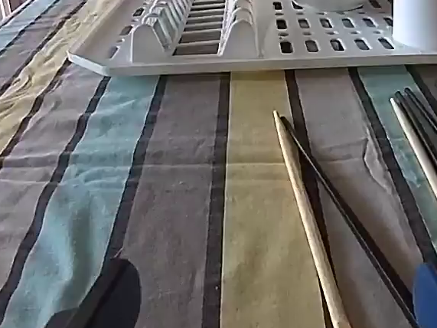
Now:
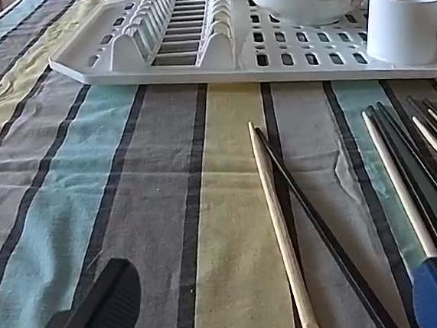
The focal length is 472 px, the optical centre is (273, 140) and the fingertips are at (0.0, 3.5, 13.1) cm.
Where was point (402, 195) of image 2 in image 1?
[434, 183]
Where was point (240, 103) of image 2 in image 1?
[264, 91]
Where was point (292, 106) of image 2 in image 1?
[318, 93]
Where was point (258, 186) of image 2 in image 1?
[284, 177]
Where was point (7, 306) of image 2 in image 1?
[25, 306]
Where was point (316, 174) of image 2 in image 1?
[344, 163]
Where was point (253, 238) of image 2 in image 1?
[280, 232]
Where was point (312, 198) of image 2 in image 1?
[341, 188]
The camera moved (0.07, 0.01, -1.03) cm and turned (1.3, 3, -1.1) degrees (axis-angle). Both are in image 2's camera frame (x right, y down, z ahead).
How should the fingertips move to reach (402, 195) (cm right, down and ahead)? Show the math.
Match in image 1: (434, 183)
Lens distortion: small
Corrected for the turn = (434, 183) rotated by (-1.3, -3, 1.1) degrees = (406, 196)
Shift in x = 406 - 402 = 4 px, too small to triangulate
Depth ≈ 27.4 cm
Right of the camera ≈ 7.7 cm
Down from the camera ≈ 3.3 cm
Offset = (right, down, depth) - fingertips = (7.7, 3.3, 27.4) - (0.0, 3.5, 13.1) = (7.7, -0.2, 14.3) cm
Is that point where the fingertips would close? no
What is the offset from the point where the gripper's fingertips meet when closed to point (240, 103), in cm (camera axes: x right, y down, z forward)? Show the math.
Match in image 1: (264, 91)
Lens distortion: small
Corrected for the turn = (264, 91) rotated by (-1.3, -3, 1.1) degrees = (240, 101)
Shift in y = 101 - 103 = -2 px, too small to triangulate
Depth ≈ 36.7 cm
Right of the camera = (x - centre x) × depth / focal length = (240 - 273) × 36.7 / 472 = -2.6 cm
Down from the camera = (y - centre y) × depth / focal length = (103 - 140) × 36.7 / 472 = -2.9 cm
Offset = (right, down, depth) - fingertips = (-2.6, -2.9, 36.7) - (0.0, 3.5, 13.1) = (-2.6, -6.4, 23.6) cm
Is that point where the fingertips would close? no
